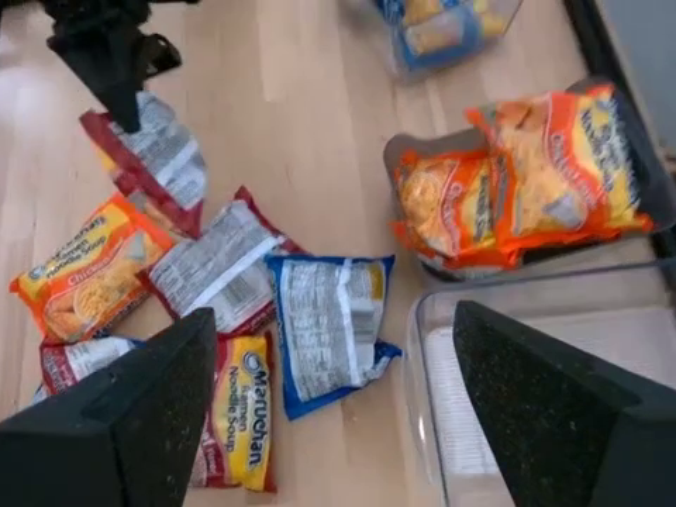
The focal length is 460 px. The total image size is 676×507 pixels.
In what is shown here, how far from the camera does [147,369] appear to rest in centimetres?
7.0

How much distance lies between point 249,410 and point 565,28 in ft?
1.65

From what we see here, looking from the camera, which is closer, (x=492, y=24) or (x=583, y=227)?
(x=583, y=227)

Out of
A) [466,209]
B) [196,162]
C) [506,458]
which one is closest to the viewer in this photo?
[506,458]

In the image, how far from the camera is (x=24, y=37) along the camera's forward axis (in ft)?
1.92

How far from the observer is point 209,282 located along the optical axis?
416 mm

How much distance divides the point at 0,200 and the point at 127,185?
1.038ft

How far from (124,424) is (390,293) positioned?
1.275 feet

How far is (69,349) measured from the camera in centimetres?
38.5

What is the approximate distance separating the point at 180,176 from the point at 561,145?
300 millimetres

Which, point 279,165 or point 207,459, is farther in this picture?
point 279,165

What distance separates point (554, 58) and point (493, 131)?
182 millimetres

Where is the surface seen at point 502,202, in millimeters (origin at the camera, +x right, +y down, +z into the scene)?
(128, -41, 373)

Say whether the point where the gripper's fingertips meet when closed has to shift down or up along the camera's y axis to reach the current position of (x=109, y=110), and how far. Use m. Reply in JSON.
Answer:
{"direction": "up", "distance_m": 0.121}

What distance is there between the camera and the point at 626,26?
145.3 centimetres

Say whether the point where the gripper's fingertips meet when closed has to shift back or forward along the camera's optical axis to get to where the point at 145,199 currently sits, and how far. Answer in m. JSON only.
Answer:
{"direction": "forward", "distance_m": 0.219}

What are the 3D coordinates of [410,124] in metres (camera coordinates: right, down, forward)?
(0.075, -0.136, 0.491)

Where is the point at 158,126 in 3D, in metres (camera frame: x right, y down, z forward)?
(-0.137, -0.097, 0.335)

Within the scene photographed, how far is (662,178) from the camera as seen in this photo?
37.1 cm

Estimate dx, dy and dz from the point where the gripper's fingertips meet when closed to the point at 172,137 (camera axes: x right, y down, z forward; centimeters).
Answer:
(-12.8, -10.8, 23.4)

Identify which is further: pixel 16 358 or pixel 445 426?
pixel 16 358

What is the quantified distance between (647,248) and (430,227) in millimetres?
203

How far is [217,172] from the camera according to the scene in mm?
495

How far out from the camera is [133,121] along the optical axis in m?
0.32

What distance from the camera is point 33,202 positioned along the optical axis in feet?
1.66

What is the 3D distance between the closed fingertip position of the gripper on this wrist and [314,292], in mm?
285

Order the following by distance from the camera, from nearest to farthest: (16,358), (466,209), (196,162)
1. (196,162)
2. (466,209)
3. (16,358)
